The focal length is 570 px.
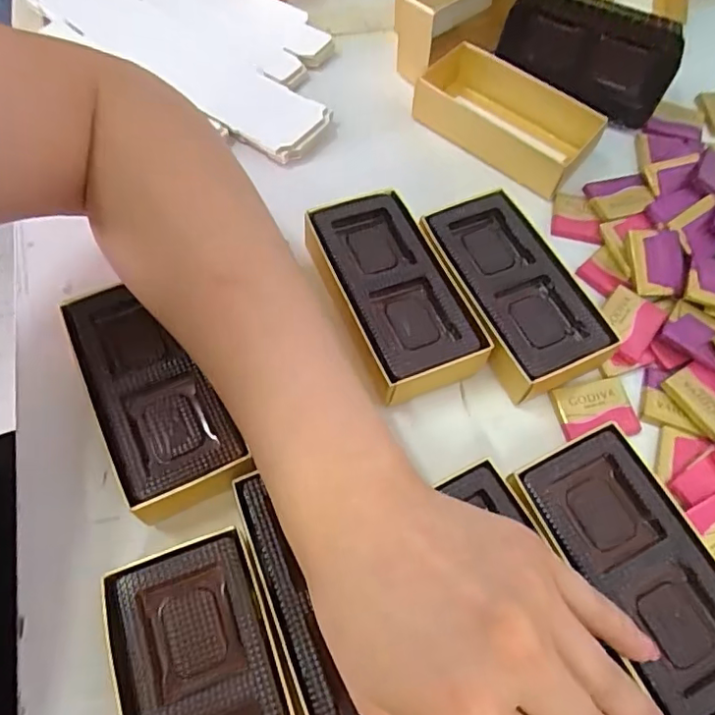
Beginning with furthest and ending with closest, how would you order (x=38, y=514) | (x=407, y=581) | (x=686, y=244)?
1. (x=686, y=244)
2. (x=38, y=514)
3. (x=407, y=581)

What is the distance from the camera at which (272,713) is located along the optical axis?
21.3 centimetres

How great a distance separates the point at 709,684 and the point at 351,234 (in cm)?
25.8

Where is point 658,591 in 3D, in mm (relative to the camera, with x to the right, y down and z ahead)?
(126, 98, 239)

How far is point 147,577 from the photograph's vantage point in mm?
228

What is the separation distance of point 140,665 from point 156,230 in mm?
170

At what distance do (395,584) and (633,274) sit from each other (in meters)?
0.237

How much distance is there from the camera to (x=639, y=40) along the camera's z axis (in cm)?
37.5

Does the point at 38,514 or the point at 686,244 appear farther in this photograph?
the point at 686,244

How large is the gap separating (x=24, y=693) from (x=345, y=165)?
0.329 meters

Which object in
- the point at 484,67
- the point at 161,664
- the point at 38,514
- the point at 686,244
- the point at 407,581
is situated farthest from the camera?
the point at 484,67

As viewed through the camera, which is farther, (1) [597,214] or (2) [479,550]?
(1) [597,214]

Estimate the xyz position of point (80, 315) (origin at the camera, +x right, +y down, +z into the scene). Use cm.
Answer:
(-13.7, -2.1, 28.3)

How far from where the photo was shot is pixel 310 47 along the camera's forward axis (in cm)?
41.0

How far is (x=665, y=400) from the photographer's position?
30.1 centimetres

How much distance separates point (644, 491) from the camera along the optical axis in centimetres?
25.3

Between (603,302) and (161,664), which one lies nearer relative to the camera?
(161,664)

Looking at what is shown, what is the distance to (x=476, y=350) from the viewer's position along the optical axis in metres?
0.282

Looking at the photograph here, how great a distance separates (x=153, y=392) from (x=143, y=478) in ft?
0.134

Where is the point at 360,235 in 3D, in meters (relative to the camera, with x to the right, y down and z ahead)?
(0.002, -0.068, 0.317)

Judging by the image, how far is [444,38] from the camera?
0.441 m

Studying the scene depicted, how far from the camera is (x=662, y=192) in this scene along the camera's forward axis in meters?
0.362

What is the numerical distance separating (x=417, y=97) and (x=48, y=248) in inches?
9.97
